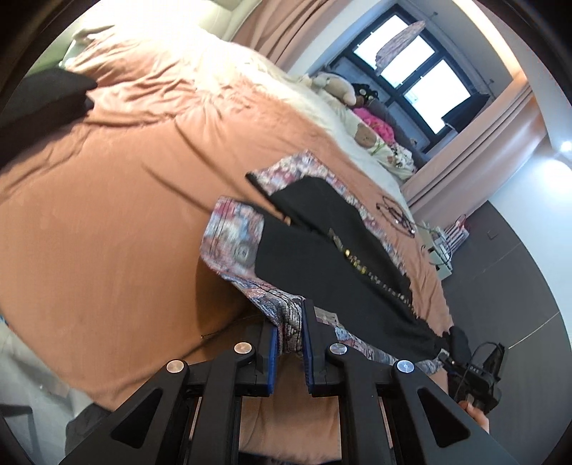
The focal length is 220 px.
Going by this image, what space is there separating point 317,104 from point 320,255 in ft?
3.296

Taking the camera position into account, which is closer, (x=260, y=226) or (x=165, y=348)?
(x=165, y=348)

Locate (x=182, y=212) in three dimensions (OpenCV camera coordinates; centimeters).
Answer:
(-13.2, -4.4, 25.1)

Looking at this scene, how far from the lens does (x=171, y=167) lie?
0.281 m

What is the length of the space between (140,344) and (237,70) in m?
0.969

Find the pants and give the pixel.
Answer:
(322, 233)

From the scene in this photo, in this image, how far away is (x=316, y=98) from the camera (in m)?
1.052

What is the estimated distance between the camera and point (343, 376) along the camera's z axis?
0.217 ft

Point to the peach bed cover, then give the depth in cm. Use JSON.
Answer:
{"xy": [107, 222], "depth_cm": 17.8}

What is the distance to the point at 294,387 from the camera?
0.669 ft

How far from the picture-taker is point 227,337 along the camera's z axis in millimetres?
197

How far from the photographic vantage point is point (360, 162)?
1.011 meters

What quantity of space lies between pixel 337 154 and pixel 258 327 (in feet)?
2.841

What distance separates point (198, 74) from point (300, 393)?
2.612 ft

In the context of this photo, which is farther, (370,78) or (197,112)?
(370,78)

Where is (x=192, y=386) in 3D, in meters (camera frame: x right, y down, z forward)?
(-0.032, 0.048, 0.059)

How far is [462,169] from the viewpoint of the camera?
1.225 m

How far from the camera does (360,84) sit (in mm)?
1570

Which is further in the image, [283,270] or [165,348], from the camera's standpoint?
[283,270]
